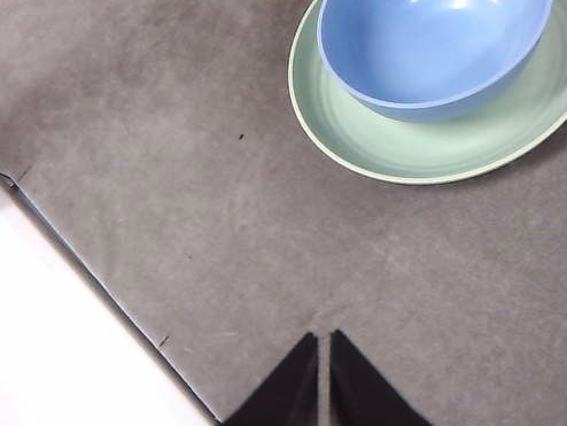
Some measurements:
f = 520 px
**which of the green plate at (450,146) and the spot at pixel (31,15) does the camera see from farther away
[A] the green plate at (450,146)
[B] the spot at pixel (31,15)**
[B] the spot at pixel (31,15)

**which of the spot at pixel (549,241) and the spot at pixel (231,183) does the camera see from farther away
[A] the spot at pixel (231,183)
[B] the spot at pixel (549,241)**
[A] the spot at pixel (231,183)

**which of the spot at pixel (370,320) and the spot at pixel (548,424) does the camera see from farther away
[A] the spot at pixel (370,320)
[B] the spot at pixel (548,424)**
[A] the spot at pixel (370,320)

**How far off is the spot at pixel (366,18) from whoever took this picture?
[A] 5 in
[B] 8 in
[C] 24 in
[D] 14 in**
[D] 14 in

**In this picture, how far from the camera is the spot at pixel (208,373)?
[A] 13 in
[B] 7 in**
[A] 13 in

